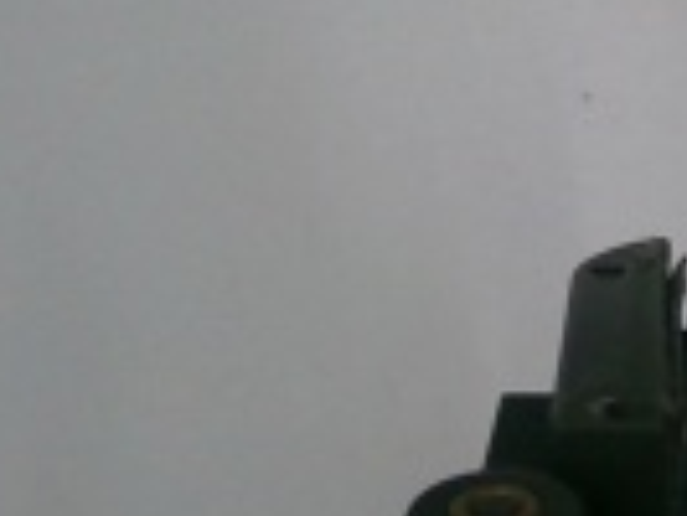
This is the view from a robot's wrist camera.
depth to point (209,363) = 7.3 in
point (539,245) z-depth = 6.8 in
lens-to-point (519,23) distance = 7.1 in
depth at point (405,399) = 6.9 in
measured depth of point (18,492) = 7.5 in
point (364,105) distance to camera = 7.3 in
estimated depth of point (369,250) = 7.1 in
